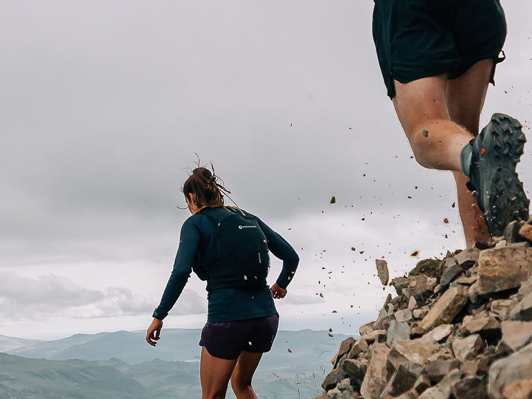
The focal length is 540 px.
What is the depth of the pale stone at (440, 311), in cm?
328.9
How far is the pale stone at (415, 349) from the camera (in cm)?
301.3
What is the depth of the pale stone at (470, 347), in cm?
266.4
